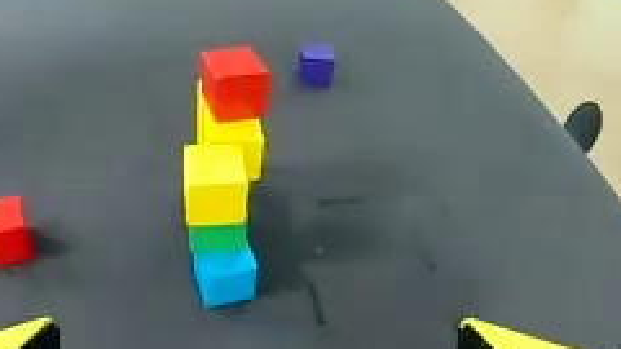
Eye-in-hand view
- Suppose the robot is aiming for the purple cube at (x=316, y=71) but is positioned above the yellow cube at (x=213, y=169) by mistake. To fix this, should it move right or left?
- Right.
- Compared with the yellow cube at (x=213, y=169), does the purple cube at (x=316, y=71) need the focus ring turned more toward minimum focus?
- No.
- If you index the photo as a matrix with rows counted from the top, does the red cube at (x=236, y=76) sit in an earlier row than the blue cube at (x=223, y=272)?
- Yes.
